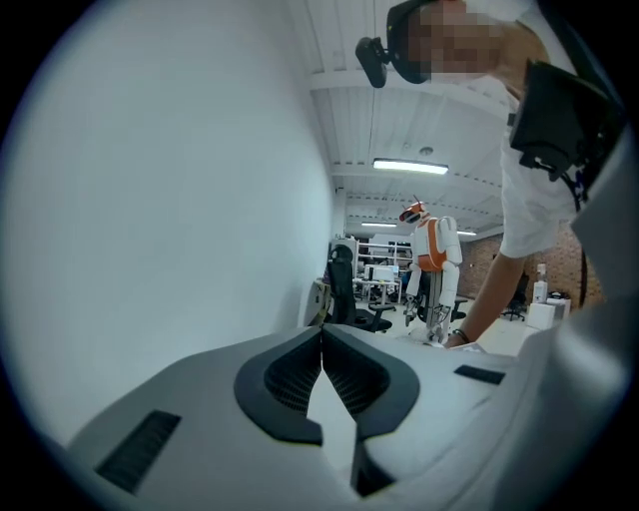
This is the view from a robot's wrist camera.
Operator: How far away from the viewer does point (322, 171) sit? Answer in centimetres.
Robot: 210.1
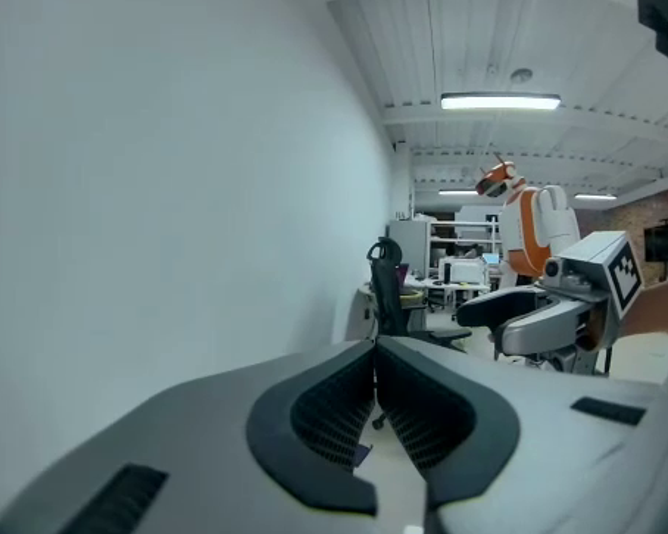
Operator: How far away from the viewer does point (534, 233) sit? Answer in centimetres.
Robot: 69.6
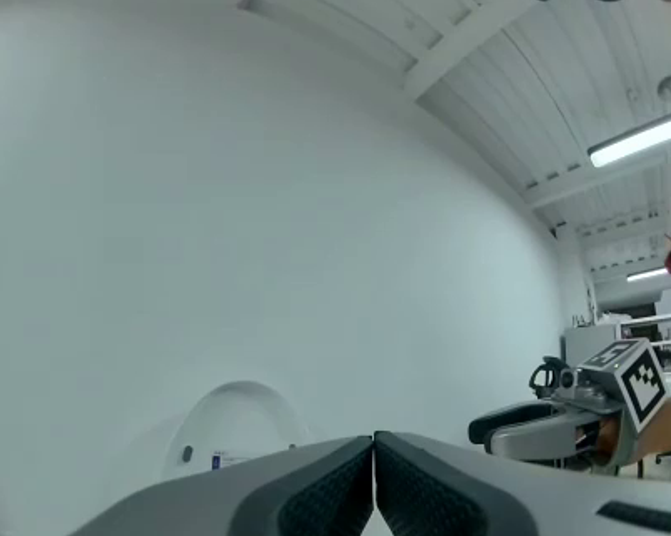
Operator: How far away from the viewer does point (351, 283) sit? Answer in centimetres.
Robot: 88.8
